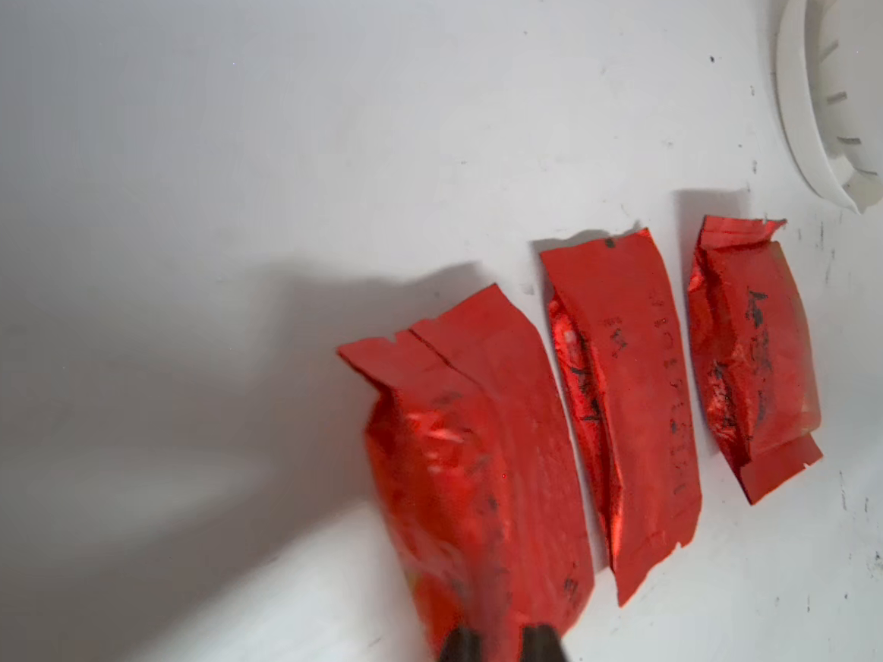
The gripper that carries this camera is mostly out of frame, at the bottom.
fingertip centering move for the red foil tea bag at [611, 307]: right by 33 millimetres, up by 29 millimetres
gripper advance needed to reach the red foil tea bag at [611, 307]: 86 millimetres
